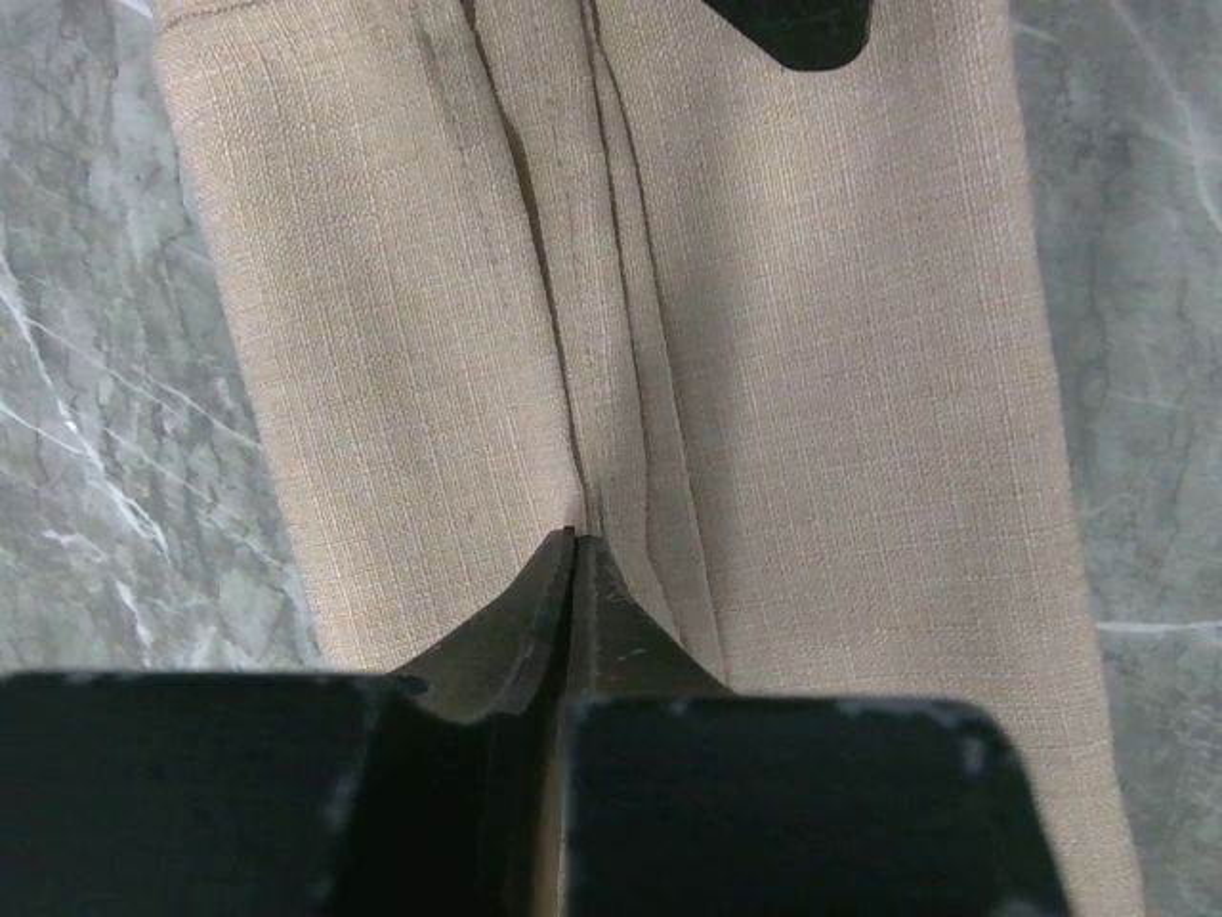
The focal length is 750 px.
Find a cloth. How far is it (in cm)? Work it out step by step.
Position in the image: (566, 262)
Endpoints: (284, 513), (1054, 395)
Span in pixels = √((1054 - 284)² + (513 - 395)²) = 779 px
True span ≈ 15.4 cm
Depth = focal length · true span / span in pixels = 750 · 15.4 / 779 = 14.8 cm
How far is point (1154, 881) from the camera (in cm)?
15.8
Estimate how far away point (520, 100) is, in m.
0.143
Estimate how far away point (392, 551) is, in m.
0.157
